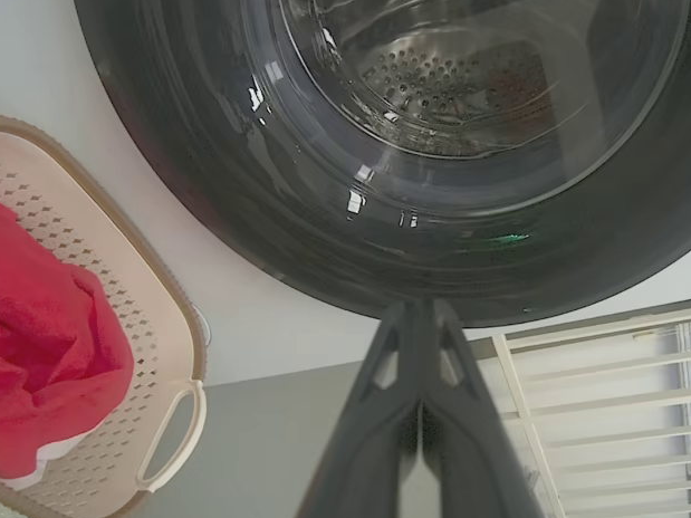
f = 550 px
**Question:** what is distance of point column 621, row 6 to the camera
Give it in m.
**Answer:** About 0.355 metres from the camera.

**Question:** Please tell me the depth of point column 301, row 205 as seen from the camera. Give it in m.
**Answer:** Depth: 0.449 metres.

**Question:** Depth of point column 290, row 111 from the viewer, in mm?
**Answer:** Its depth is about 450 millimetres.

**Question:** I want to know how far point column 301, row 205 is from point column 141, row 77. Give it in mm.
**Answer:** roughly 145 millimetres

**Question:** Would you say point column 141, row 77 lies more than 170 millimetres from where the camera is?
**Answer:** yes

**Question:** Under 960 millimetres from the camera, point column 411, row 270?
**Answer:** yes

